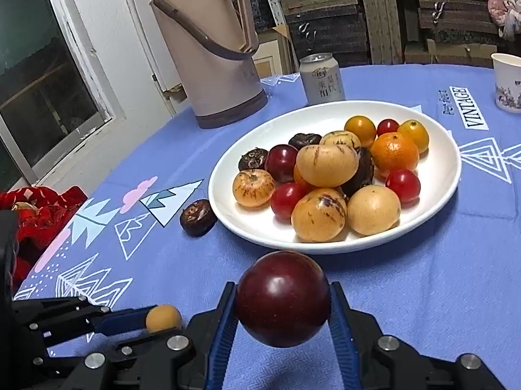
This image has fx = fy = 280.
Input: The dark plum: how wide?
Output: 3.9 cm
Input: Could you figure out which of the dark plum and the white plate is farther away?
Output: the white plate
